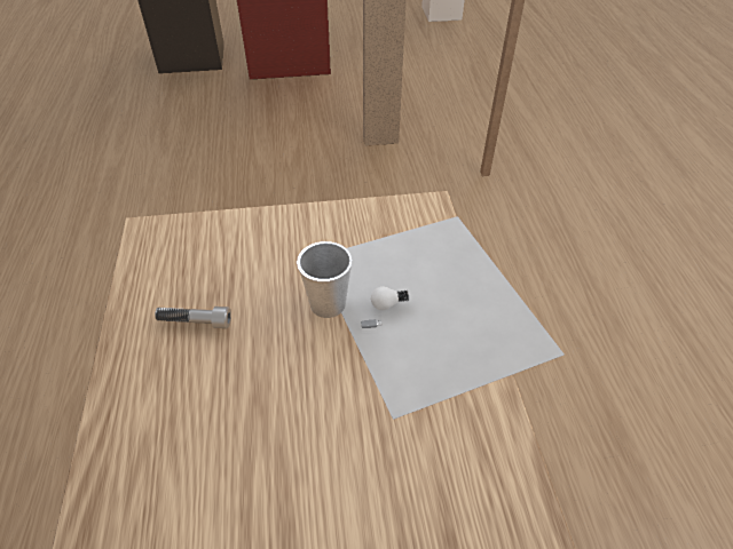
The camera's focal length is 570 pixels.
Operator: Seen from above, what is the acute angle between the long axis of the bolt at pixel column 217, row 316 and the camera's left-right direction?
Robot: 4 deg
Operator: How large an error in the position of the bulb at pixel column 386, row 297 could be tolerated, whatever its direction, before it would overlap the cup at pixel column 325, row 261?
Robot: 3 centimeters
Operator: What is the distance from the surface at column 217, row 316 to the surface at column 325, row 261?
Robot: 17 centimeters
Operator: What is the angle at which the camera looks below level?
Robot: 48 deg
